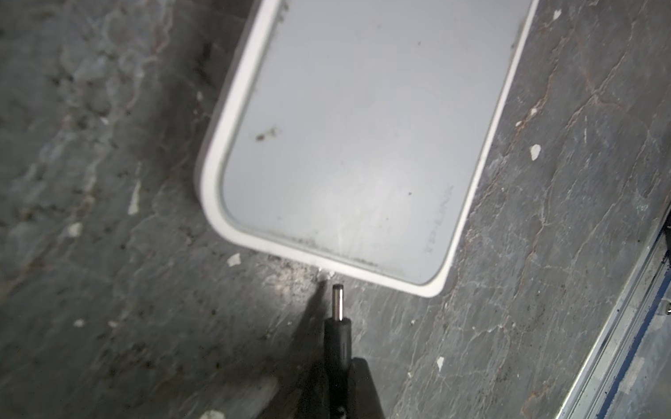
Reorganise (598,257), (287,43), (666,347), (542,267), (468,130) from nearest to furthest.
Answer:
(287,43), (468,130), (542,267), (598,257), (666,347)

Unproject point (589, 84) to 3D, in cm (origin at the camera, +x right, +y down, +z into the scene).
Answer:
(13.0, -5.9, 15.0)

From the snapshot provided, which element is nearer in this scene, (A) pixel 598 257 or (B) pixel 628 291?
(A) pixel 598 257

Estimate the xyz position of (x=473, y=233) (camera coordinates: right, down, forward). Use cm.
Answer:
(5.8, 0.9, 12.4)

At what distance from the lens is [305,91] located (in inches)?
2.66

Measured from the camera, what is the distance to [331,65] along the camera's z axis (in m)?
0.070

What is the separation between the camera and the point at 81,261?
2.51 inches

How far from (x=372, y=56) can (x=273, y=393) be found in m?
0.092

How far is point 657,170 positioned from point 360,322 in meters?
0.257

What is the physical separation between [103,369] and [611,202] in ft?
0.837

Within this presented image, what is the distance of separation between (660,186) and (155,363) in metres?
0.327

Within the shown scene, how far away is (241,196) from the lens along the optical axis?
59 mm

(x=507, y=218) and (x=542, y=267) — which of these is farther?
(x=542, y=267)

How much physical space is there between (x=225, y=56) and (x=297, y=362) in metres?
0.082

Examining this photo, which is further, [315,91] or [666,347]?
[666,347]

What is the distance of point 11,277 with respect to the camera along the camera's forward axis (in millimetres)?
59

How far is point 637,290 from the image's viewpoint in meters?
0.226

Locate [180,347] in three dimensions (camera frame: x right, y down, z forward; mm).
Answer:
(-39, 32, 75)

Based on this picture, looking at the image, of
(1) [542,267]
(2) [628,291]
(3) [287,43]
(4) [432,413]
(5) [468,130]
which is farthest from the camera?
(2) [628,291]

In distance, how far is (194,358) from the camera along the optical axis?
0.077 metres

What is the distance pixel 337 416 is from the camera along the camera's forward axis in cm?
8.5

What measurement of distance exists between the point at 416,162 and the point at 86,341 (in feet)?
0.284

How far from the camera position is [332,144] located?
0.222 feet
